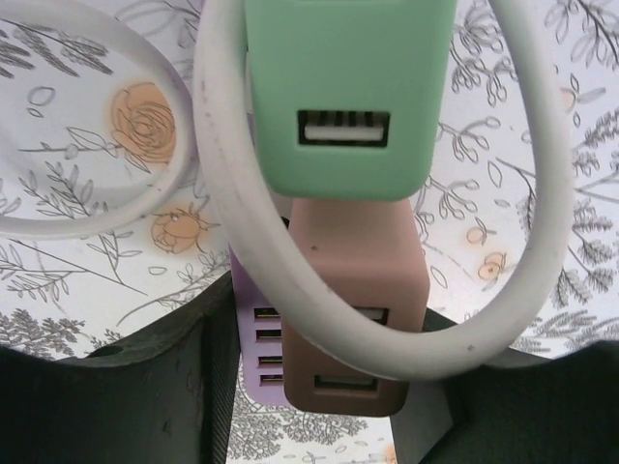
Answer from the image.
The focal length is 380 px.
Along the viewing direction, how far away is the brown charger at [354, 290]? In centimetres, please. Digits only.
7.7
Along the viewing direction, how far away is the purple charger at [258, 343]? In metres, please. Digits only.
0.127
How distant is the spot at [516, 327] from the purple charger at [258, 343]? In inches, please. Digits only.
3.3
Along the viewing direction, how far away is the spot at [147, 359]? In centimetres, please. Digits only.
6.4
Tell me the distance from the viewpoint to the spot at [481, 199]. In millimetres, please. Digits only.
145
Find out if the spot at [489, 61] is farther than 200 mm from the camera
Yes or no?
No
